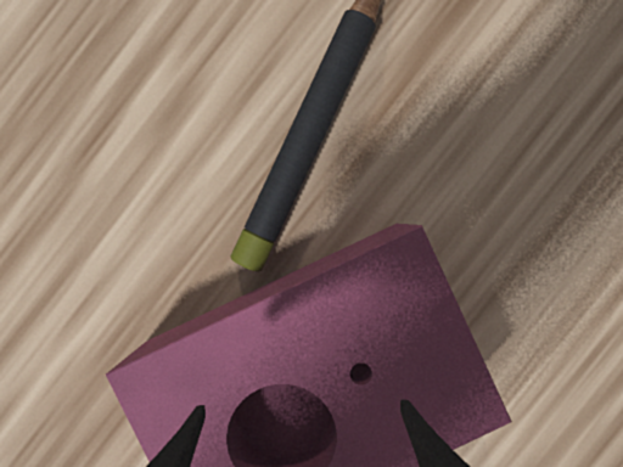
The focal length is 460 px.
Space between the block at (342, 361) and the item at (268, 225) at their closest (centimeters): 0.7
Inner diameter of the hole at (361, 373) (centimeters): 0.8
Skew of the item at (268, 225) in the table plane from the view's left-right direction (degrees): 65
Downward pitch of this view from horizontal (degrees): 87
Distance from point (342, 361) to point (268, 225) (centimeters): 6.3
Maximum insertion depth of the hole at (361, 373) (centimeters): 0.9
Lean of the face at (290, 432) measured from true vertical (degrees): 90
